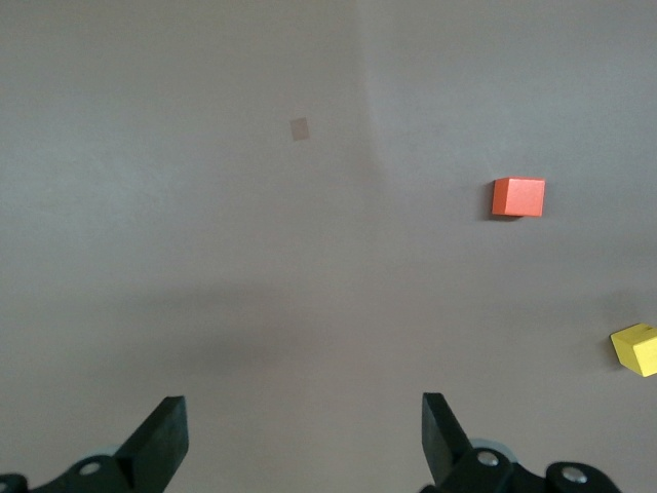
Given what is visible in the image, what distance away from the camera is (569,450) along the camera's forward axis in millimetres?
602

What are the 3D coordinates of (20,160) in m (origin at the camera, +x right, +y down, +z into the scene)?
(-0.451, -0.131, 0.571)

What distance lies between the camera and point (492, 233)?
0.568 meters

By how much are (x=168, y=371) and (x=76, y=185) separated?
1.003ft

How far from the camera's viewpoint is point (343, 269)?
578mm

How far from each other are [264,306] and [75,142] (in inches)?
14.16

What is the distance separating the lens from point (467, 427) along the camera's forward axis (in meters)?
0.602

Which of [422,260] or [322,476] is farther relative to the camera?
[322,476]

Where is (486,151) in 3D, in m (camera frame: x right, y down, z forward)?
(0.216, -0.139, 0.555)

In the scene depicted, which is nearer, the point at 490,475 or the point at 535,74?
the point at 490,475

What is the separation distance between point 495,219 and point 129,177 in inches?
20.77

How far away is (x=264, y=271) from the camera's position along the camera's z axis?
0.581 m

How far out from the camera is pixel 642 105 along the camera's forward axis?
54.2cm

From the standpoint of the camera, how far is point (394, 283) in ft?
1.900

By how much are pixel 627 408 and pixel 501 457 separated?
0.658m

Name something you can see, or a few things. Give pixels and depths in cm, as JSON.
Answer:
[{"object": "orange cube", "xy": [518, 197], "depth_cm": 51.4}]

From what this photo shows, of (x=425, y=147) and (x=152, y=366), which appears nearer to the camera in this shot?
(x=425, y=147)

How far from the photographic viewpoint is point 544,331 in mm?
582
